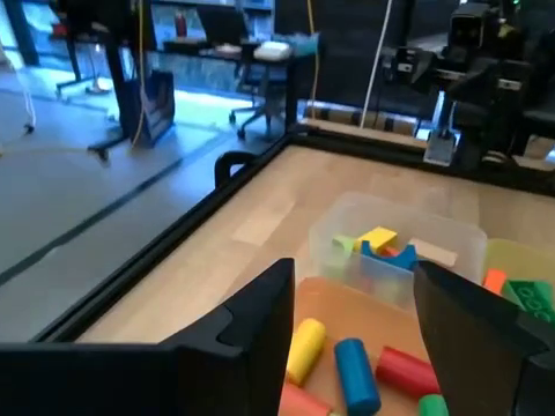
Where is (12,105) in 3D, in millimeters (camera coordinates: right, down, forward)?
(-2357, -913, 3547)

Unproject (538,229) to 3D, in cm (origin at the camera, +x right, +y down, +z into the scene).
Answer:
(41.1, 3.4, 55.1)

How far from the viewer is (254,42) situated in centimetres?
211.6

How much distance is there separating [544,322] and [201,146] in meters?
2.964

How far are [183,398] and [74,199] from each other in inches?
97.76

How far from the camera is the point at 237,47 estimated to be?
7.103 feet

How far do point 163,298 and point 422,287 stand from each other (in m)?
0.385

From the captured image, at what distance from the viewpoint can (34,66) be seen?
14.062ft

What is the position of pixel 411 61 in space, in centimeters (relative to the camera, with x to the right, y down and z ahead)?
(19.4, -21.2, 52.8)

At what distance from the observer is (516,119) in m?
0.870

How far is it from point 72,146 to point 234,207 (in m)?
2.698

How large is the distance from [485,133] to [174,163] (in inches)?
90.56

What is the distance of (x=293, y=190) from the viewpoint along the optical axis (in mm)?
643

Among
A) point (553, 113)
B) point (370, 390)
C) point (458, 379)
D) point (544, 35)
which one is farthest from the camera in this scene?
point (553, 113)

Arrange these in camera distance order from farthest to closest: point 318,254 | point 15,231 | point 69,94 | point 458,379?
point 69,94 → point 15,231 → point 318,254 → point 458,379

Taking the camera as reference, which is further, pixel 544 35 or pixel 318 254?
pixel 544 35

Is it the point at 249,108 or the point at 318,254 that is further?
the point at 249,108

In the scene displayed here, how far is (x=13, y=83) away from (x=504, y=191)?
4729 millimetres

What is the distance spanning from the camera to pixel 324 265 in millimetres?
437

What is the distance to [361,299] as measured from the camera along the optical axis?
360mm

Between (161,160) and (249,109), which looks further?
(249,109)

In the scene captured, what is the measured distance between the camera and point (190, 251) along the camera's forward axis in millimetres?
502

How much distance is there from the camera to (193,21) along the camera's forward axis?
2.650 metres
